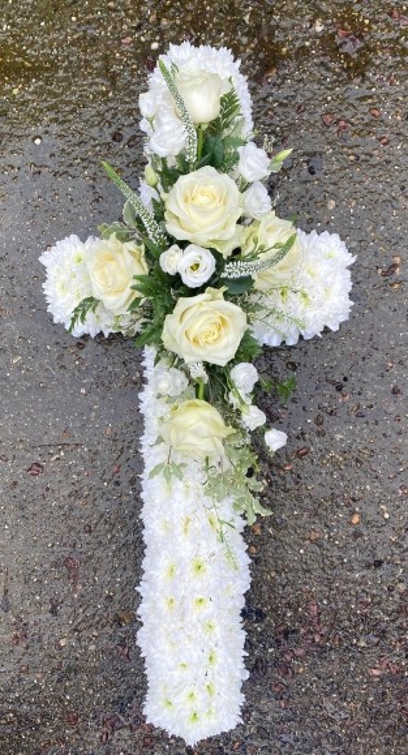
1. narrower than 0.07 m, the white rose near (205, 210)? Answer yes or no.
no
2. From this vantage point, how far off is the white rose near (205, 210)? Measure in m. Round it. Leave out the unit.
1.2
